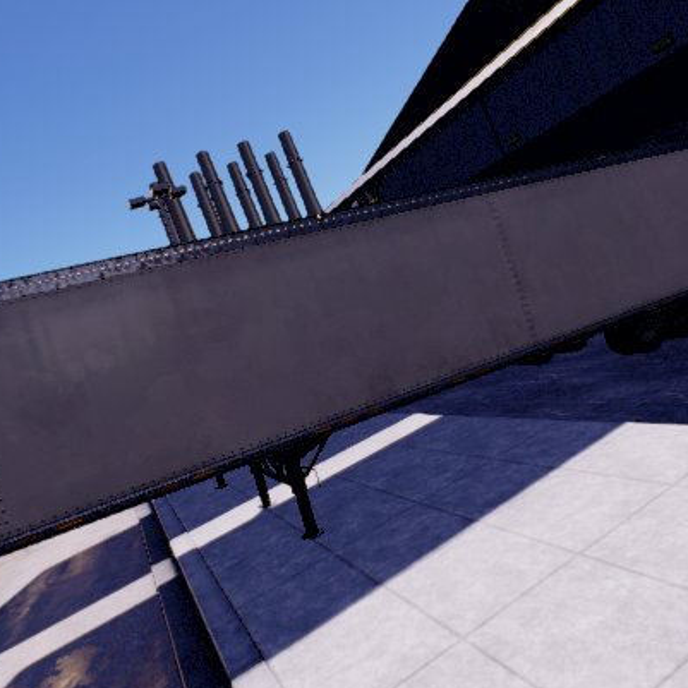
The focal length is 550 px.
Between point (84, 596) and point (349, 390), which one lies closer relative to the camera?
point (349, 390)

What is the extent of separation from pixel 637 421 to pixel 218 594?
6430 mm

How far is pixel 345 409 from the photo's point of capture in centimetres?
737

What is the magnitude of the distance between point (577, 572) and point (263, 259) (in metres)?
4.81

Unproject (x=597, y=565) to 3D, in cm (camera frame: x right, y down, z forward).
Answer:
(195, 170, 454)

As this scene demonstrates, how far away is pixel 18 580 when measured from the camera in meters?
11.6

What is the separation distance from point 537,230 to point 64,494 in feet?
25.4

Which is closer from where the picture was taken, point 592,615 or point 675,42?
point 592,615

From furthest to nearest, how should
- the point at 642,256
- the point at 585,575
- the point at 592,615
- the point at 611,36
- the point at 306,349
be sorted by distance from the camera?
the point at 611,36, the point at 642,256, the point at 306,349, the point at 585,575, the point at 592,615

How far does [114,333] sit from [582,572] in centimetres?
523

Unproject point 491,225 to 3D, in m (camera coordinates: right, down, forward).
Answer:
(2.27, -1.87, 8.66)

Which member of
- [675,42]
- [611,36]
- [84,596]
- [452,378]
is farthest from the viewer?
[611,36]

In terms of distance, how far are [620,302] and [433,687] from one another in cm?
758

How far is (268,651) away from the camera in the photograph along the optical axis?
5.02 meters

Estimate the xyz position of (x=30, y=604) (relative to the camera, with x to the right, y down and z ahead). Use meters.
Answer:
(-5.65, 4.64, 9.70)

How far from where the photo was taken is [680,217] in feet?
34.1

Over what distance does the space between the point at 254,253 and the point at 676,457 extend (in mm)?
5177

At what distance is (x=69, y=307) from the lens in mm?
6103

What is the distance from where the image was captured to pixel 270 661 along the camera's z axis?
191 inches

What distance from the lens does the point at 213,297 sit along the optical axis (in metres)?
6.79

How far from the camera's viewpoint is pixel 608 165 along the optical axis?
980 cm

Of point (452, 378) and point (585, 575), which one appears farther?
point (452, 378)

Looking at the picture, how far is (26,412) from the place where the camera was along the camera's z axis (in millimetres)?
5839
